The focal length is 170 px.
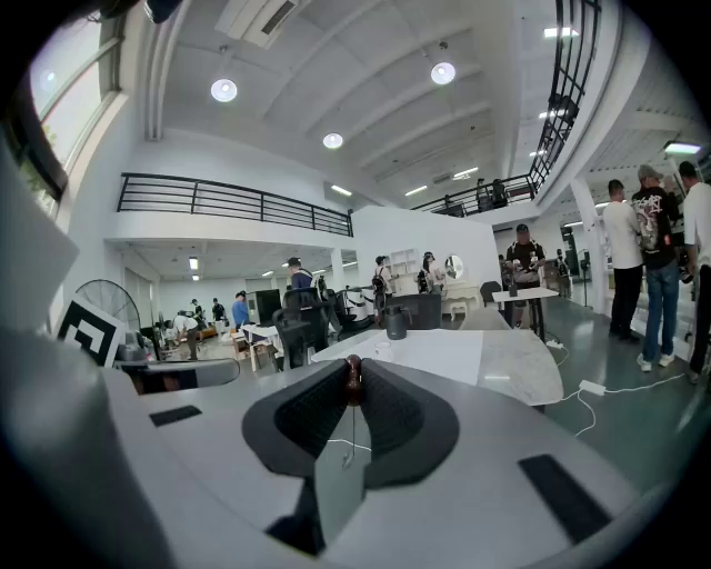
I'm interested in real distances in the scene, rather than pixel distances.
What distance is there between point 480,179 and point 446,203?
150.3cm

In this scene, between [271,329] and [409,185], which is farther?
[409,185]

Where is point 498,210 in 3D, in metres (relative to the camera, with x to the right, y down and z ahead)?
(3.793, -1.927, 3.562)

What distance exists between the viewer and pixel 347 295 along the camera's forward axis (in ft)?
13.508

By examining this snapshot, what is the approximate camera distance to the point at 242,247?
139.00 inches

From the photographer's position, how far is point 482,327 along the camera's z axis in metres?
1.037

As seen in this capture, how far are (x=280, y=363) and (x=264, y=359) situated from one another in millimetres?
1653

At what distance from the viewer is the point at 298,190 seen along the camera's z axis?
4.284 metres

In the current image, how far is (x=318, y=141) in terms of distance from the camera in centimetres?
420.7

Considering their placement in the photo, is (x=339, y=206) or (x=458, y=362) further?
(x=339, y=206)

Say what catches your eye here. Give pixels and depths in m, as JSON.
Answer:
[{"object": "spoon", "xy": [352, 378], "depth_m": 0.099}]

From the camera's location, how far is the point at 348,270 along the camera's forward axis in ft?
18.763

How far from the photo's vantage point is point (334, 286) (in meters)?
4.753

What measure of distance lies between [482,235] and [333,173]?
4.690 meters

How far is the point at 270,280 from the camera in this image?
598.6 centimetres

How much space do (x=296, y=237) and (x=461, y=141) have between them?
5.819m

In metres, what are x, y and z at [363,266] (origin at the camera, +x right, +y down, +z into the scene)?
(0.182, -0.472, 5.012)

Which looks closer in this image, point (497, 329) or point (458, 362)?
point (458, 362)
